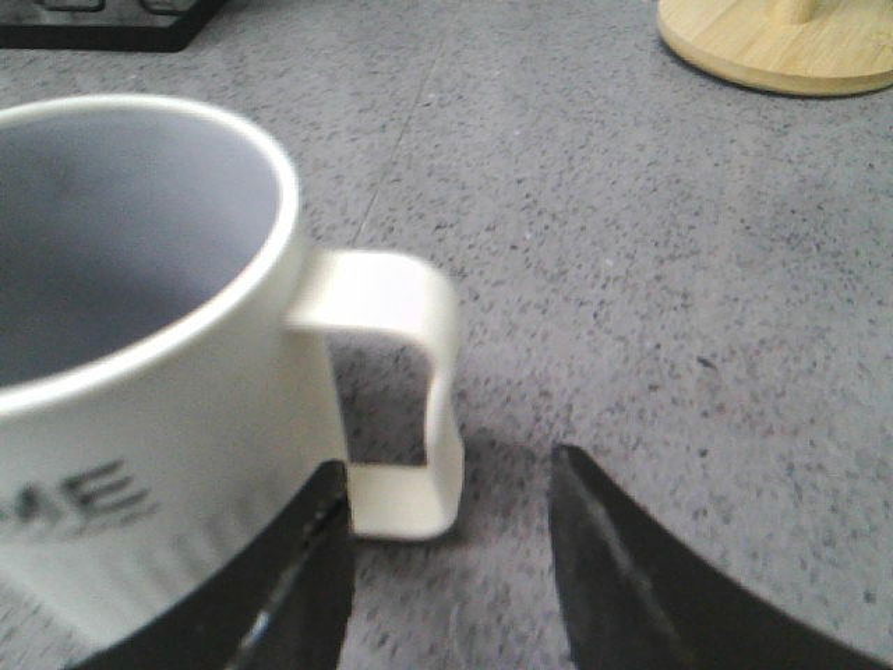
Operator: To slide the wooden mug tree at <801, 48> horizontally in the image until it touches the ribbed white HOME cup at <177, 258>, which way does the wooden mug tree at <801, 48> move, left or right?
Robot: Left.
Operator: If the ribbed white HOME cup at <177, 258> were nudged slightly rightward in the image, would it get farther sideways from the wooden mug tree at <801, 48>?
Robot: No.
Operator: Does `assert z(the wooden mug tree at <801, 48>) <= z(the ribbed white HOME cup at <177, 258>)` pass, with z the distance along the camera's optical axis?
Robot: No.
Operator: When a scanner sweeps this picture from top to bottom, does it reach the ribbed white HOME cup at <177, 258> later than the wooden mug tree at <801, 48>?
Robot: Yes.
